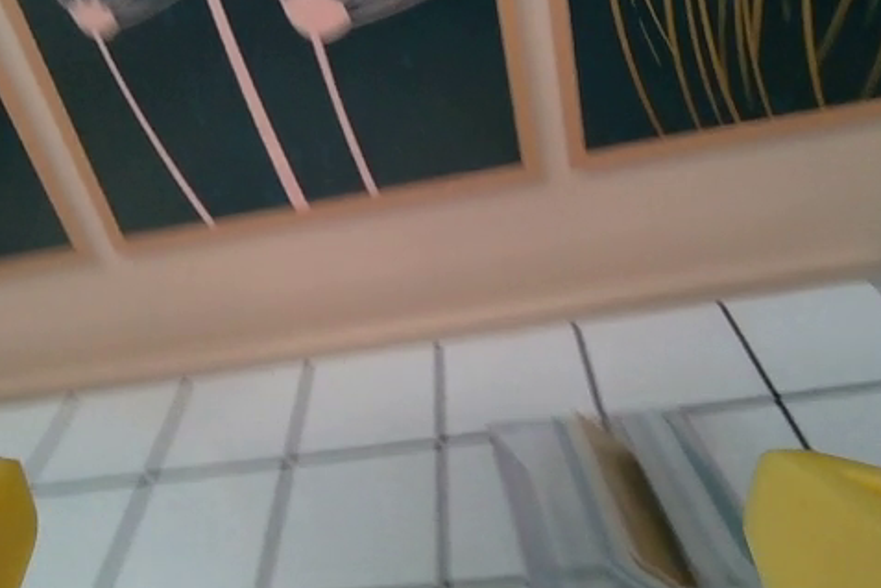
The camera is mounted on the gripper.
To line the gripper up with the credit cards seen at x=623, y=513, it should move 4.1 inches right and 7.0 inches down.
The approach depth from the fingertips to the credit cards seen at x=623, y=513 is about 6.1 inches.
